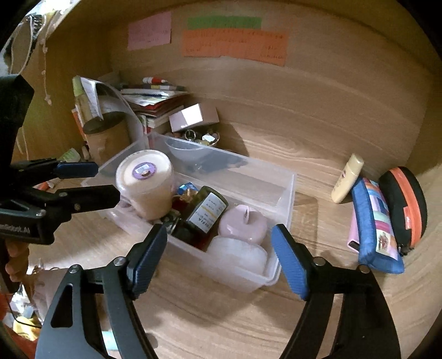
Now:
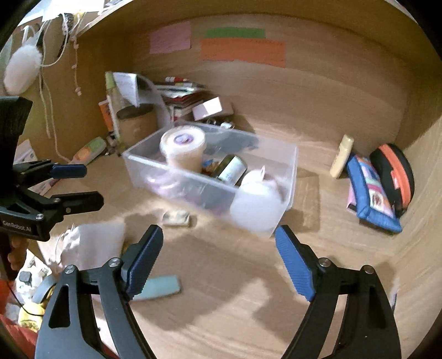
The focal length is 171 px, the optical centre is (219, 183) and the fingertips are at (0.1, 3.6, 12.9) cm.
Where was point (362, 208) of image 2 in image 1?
[365, 254]
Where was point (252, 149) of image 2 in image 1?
[241, 165]
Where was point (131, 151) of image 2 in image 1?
[91, 178]
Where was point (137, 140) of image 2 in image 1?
[103, 161]
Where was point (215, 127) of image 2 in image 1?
[193, 143]
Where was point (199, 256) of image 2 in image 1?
[165, 312]
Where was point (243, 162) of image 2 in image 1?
[222, 198]
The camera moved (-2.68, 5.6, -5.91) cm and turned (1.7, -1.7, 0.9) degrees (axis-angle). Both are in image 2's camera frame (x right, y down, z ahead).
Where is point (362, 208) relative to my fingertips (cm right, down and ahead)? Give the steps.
Match in image 1: (365, 254)
Lens distortion: too large to triangulate
Estimated depth ≈ 20.0 cm
Right of the camera ≈ 23.0 cm
Down from the camera ≈ 4.0 cm
From the fingertips = (right, down, depth) - fingertips = (23.0, 4.0, 20.0) - (0.1, 3.6, 12.9) = (22.9, 0.4, 7.1) cm
Between the fingers? no
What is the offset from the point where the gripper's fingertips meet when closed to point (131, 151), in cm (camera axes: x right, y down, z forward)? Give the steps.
Match in image 1: (91, 178)
Lens distortion: too large to triangulate
Estimated depth ≈ 25.1 cm
Right of the camera ≈ -14.5 cm
Down from the camera ≈ -5.3 cm
From the fingertips = (right, down, depth) - fingertips = (-14.5, -5.3, 25.1) - (0.1, 3.6, 12.9) = (-14.6, -8.9, 12.2) cm
Between the fingers? no
